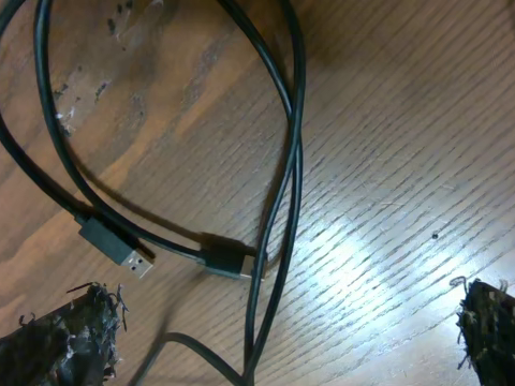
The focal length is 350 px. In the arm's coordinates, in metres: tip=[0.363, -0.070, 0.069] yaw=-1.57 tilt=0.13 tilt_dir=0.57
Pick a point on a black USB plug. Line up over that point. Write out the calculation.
Black USB plug: pixel (123, 251)
Spot straight below the gripper: (293, 215)
Gap right in the picture: about -0.086 m
Gap up in the picture: about -0.023 m
Picture right, in the arm's axes = (cos(yaw), sin(yaw)) = (cos(-1.57), sin(-1.57)) = (0.001, -1.000)
Picture up, in the arm's axes = (-sin(yaw), cos(yaw)) = (1.000, 0.001)
Move = gap right * picture right + gap up * picture up = -0.086 * (0.001, -1.000) + (-0.023) * (1.000, 0.001) = (-0.023, 0.086) m
Goal = tip + move = (0.363, -0.070) + (-0.023, 0.086) = (0.340, 0.016) m
Distance to move = sqrt((-0.023)^2 + 0.086^2) = 0.089 m
Lined up before moving (within 0.02 m)? 0.089 >= 0.02, so no
